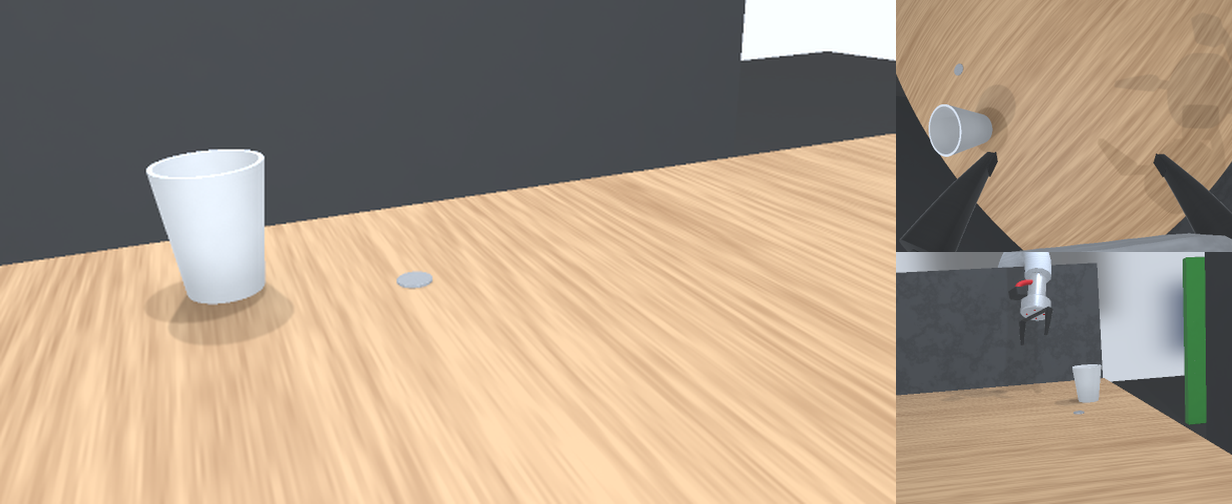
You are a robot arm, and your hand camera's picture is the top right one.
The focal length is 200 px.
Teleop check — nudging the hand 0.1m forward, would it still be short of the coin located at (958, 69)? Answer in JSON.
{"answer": true}
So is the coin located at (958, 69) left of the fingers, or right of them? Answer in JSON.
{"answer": "left"}
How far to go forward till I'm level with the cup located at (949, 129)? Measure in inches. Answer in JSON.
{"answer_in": 5.5}
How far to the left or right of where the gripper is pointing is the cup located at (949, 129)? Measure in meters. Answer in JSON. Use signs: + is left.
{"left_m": 0.179}
